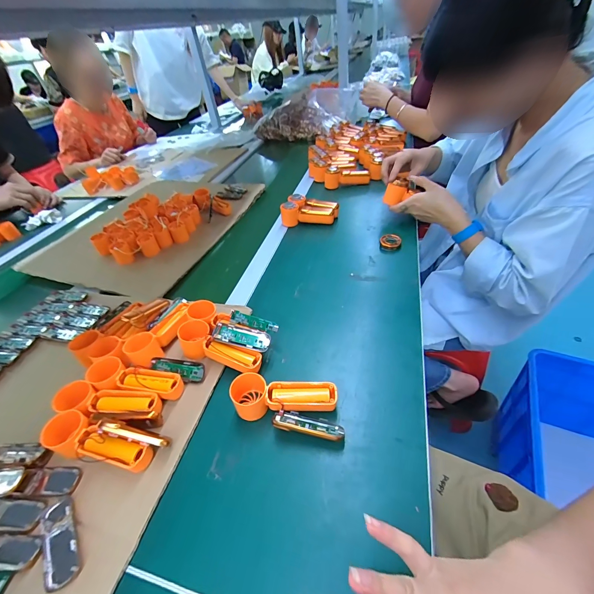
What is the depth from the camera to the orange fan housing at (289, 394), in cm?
37.2
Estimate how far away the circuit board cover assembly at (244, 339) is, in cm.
42.9
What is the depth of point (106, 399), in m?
0.363
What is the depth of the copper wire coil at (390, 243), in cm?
61.6
